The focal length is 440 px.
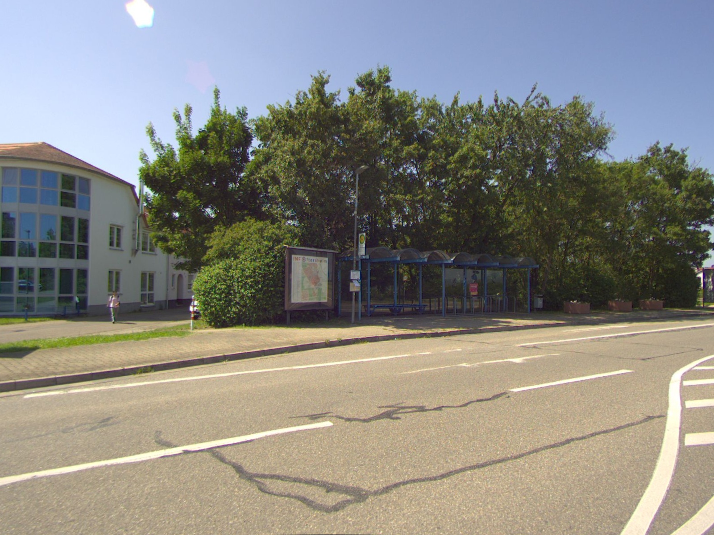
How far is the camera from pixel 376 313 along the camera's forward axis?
730 inches

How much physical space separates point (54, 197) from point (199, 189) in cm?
1157

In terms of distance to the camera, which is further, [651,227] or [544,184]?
[651,227]

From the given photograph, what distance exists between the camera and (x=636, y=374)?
23.3 feet

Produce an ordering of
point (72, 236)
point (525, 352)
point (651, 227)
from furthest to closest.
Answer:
1. point (651, 227)
2. point (72, 236)
3. point (525, 352)

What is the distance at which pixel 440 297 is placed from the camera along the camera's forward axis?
19487 millimetres

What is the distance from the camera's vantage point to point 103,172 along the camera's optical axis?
2674 centimetres

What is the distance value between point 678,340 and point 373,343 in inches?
303

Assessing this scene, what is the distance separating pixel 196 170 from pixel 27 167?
1289cm

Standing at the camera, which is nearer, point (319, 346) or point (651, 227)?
point (319, 346)

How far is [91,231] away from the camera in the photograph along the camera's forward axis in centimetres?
2547

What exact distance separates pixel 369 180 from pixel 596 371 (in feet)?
39.7

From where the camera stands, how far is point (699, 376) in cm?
697

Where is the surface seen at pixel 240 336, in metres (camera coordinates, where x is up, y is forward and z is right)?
(-1.69, 10.96, -2.96)

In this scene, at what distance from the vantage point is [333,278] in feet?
56.3

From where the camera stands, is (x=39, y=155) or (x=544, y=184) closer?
(x=544, y=184)

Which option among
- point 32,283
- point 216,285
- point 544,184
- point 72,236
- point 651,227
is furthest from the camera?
point 651,227

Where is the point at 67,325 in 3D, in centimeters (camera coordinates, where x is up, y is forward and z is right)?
(-237, 1807, -1236)

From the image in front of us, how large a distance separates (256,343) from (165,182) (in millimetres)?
10549

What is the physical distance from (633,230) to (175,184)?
94.9ft

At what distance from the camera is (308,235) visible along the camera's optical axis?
1574 cm

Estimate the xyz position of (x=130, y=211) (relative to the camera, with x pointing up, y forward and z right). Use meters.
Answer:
(3.70, 29.35, -15.57)

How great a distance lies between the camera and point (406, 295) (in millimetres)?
21540
